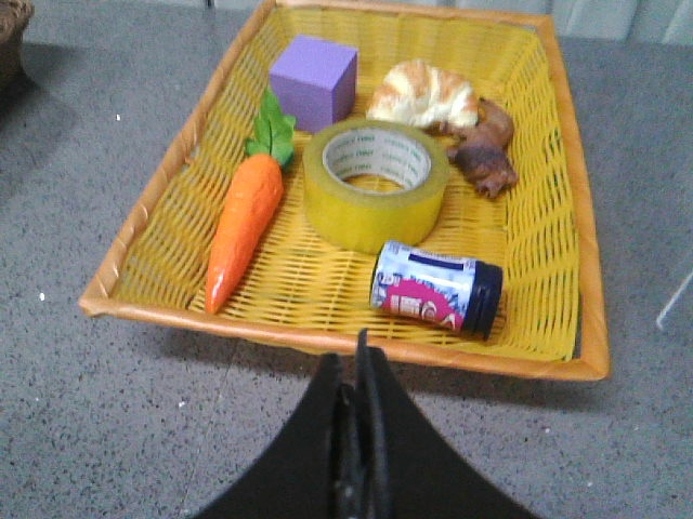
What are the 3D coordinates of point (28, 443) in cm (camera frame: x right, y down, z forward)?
(-18.2, 11.4, 31.1)

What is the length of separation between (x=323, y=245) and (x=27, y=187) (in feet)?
0.862

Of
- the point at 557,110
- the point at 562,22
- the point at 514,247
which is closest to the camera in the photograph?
the point at 514,247

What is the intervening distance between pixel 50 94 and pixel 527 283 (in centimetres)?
50.1

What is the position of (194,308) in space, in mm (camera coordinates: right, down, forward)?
(-100, 42, 360)

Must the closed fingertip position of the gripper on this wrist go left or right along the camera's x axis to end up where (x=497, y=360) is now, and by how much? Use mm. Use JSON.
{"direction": "right", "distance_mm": 78}

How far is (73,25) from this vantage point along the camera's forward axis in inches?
25.86

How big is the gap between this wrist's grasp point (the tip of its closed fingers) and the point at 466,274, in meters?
0.222

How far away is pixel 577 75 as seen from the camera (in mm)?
596

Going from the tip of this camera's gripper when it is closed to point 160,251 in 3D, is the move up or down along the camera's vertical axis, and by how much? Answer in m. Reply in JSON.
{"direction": "up", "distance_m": 0.029}

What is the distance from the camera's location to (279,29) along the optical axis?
1.717 ft

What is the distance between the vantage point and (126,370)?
34.3 cm

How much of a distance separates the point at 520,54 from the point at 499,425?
0.362m

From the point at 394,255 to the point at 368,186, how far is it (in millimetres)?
133

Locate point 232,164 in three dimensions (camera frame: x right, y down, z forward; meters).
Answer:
(-0.091, -0.068, 0.439)

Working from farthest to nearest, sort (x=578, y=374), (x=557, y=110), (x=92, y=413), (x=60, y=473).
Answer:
1. (x=557, y=110)
2. (x=92, y=413)
3. (x=60, y=473)
4. (x=578, y=374)

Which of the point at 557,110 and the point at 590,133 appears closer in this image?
the point at 557,110

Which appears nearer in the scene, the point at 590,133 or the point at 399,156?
the point at 399,156

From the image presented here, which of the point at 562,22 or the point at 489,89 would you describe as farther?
the point at 562,22

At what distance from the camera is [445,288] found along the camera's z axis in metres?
0.324

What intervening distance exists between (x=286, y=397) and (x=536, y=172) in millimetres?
253

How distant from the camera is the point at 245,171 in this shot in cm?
40.8

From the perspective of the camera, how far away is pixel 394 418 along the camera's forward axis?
8.4 centimetres

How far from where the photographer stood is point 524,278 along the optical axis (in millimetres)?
366

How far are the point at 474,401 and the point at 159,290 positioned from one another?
0.690 ft

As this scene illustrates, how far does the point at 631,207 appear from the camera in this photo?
0.450 meters

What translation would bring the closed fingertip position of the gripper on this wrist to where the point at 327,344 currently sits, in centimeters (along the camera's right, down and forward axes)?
(-1.1, 2.0, 16.6)
